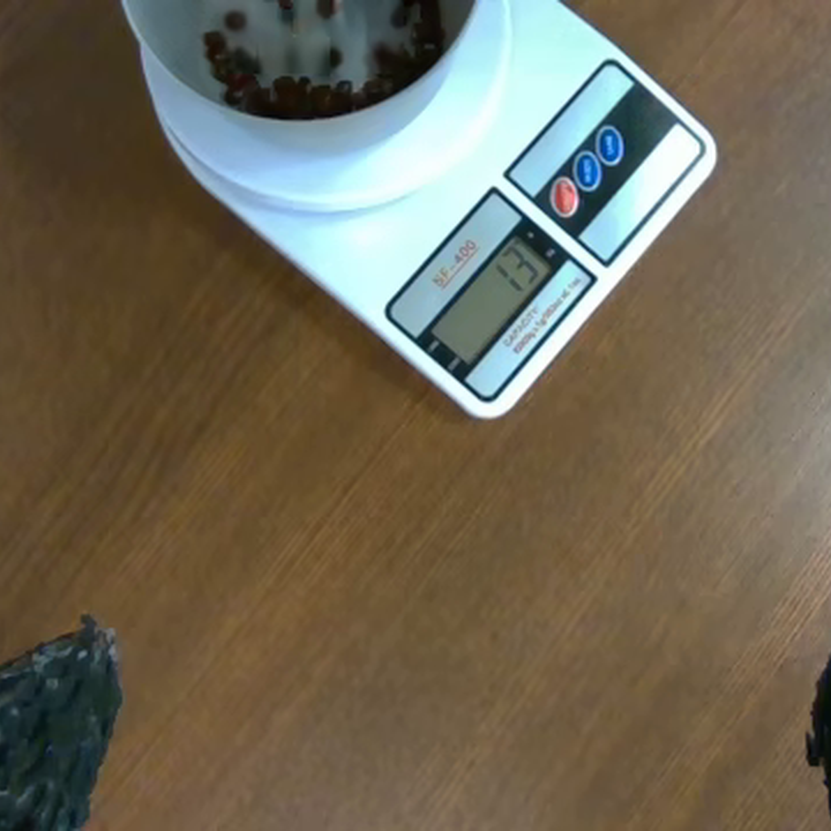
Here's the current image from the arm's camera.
how much do i slide the jaws over and up or down so they're lined up on the scale seen at <469, 227>
I need it in m. Use a full sentence. Answer: Before approaching the scale seen at <469, 227>, the arm must first move 0.004 m left and 0.009 m up.
How far across, left or right, is the display seen at <502, 289> from the jaws? I need it in m. Use a full sentence. Answer: The side-to-side move that centers the gripper on the display seen at <502, 289> is 0.009 m right.
Forward gap along the approach axis between gripper tips and the display seen at <502, 289>? I need it in m. Use a full sentence. Answer: Measured along the approach axis, the fingertips are short of the display seen at <502, 289> by 0.218 m.
How far away along the pointing direction is the scale seen at <469, 227> from the gripper fingertips? I need it in m. Use a full sentence. Answer: Projected onto the approach axis, the distance from the fingertips to the scale seen at <469, 227> comes to 0.228 m.
